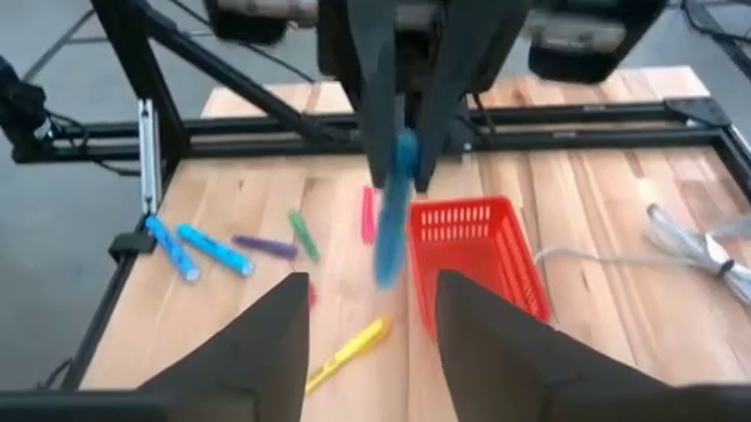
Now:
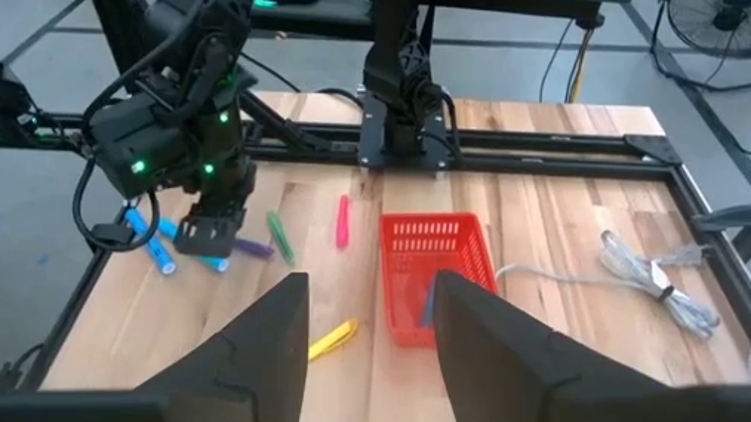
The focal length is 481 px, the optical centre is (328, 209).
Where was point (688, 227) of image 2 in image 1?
[744, 194]
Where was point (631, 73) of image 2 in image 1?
[663, 32]
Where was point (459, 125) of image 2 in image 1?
[485, 103]
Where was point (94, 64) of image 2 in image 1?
[111, 72]
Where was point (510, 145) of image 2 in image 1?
[540, 121]
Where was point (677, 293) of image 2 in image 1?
[738, 268]
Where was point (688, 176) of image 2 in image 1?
[739, 138]
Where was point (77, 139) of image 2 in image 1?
[95, 150]
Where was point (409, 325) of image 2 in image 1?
hidden
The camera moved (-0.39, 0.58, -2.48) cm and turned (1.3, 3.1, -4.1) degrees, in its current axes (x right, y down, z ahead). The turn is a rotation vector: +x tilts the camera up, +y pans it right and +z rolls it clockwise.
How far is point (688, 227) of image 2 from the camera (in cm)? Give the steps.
In image 1: (744, 194)
Lens distortion: small
Without the rotation = (744, 194) rotated by (-1.3, -3.1, 4.1) degrees = (700, 233)
Parallax in x = 700 - 688 = 12 px
Pixels from centre = 700 - 328 = 372 px
Depth = (focal length * move right - pixels from centre * move ahead) / parallax = (481 * (-0.39) - 372 * (-2.48)) / 12 = (-187.59 - (-922.56)) / 12 = 734.97 / 12 = 61.2 cm
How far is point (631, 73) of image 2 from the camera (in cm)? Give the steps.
In image 1: (663, 32)
Lens distortion: small
Without the rotation = (663, 32) rotated by (-1.3, -3.1, 4.1) degrees = (634, 73)
Parallax in x = 634 - 631 = 3 px, too small to triangulate
Estimated depth: about 245.4 cm
